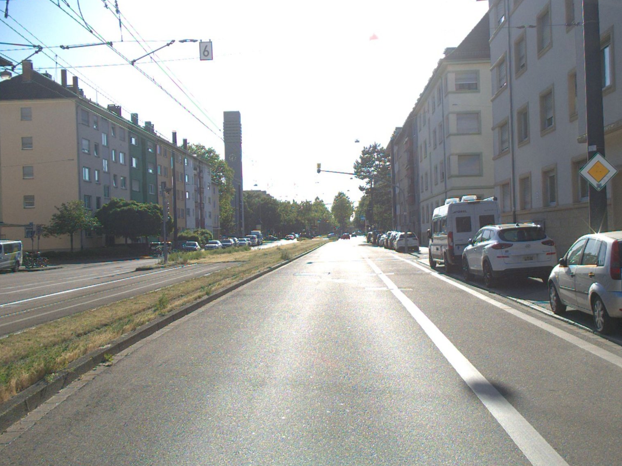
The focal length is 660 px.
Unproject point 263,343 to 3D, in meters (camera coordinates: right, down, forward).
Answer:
(-0.66, 1.47, 9.26)

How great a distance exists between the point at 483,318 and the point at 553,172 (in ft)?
55.3

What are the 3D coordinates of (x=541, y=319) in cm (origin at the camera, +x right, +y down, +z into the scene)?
(416, 149, 1176)

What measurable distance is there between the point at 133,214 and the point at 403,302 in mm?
56692

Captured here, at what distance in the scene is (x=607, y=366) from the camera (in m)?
7.57

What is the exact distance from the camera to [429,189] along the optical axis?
6470 centimetres

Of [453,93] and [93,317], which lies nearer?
[93,317]

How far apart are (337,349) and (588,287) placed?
448 centimetres

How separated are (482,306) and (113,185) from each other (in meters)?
68.7

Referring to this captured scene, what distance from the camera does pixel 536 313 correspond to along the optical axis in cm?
1262

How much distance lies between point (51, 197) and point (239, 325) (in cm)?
6184

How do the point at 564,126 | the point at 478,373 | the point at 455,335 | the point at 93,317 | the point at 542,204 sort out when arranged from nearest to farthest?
the point at 478,373
the point at 455,335
the point at 93,317
the point at 564,126
the point at 542,204

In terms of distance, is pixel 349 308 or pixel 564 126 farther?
pixel 564 126

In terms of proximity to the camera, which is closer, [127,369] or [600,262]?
[127,369]

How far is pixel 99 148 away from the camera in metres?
73.4

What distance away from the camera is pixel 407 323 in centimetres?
1132

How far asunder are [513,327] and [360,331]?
8.35 feet

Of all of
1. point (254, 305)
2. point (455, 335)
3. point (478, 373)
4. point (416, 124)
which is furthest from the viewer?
point (416, 124)

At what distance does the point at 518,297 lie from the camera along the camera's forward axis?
50.9ft

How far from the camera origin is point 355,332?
33.6 feet

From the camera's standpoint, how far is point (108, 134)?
250 feet

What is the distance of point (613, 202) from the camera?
66.6 ft

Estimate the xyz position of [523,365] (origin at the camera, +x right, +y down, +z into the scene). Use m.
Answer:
(2.49, 1.48, 7.63)
